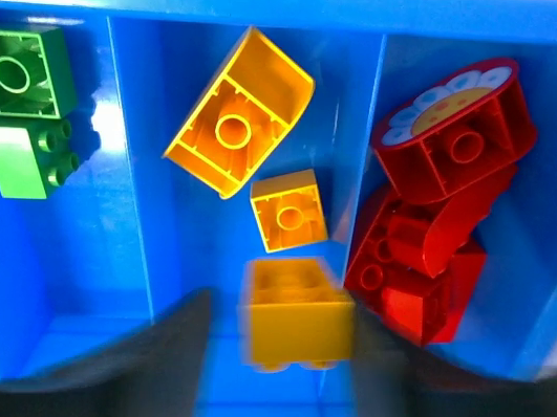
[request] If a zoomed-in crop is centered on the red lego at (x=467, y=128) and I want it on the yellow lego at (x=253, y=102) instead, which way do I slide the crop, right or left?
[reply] left
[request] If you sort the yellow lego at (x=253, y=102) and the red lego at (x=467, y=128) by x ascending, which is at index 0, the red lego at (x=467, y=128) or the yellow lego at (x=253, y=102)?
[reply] the yellow lego
